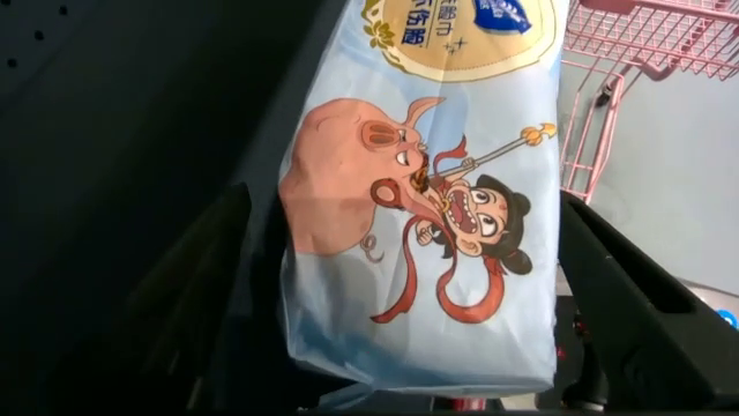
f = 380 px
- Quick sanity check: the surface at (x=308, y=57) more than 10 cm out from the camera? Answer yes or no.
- Yes
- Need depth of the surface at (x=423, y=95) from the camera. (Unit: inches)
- I'd estimate 4.2 in.
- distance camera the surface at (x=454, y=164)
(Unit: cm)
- Its depth is about 9.7 cm.
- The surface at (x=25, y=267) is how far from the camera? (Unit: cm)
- The camera is 19.9 cm from the surface at (x=25, y=267).
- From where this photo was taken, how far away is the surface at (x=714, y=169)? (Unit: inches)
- Looks like 51.0 in.
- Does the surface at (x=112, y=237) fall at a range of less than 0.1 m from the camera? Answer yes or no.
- No
